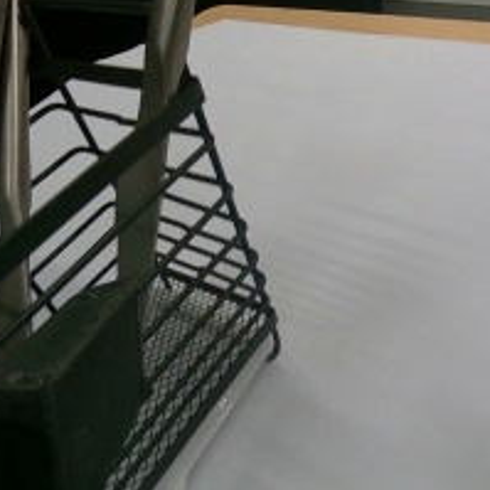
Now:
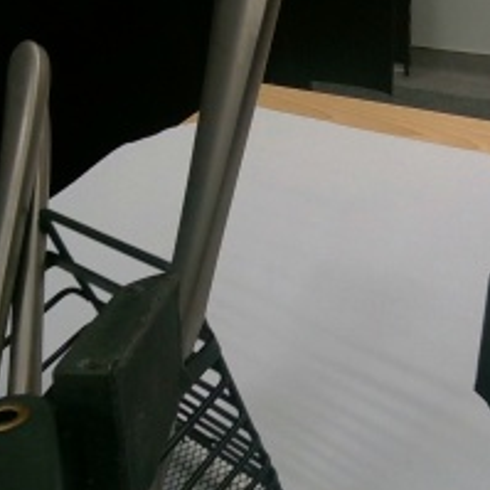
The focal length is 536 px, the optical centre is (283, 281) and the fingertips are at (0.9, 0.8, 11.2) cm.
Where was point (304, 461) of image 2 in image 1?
[290, 303]
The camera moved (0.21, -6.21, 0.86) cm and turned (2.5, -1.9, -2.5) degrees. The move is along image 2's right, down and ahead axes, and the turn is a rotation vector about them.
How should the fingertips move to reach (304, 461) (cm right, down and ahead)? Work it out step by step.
In image 1: (290, 303)
Lens distortion: small
Without the rotation = (290, 303) rotated by (-2.5, 1.9, 2.5) degrees = (306, 327)
Parallax in y = 327 - 461 = -134 px
Pixels from centre = 327 - 281 = 46 px
Depth = (focal length * move down - pixels from centre * move ahead) / parallax = (536 * (-6.21) - 46 * 0.86) / (-134) = (-3328.56 - 39.56) / (-134) = -3368.12 / (-134) = 25.1 cm
Right of the camera = (x - centre x) * depth / focal length = (304 - 283) * 25.1 / 536 = 1.0 cm
Down from the camera = (y - centre y) * depth / focal length = (461 - 281) * 25.1 / 536 = 8.4 cm
Offset = (right, down, depth) - fingertips = (1.0, 8.4, 25.1) - (0.9, 0.8, 11.2) = (0.1, 7.6, 13.9) cm
Would closing now pinch that exact spot? no
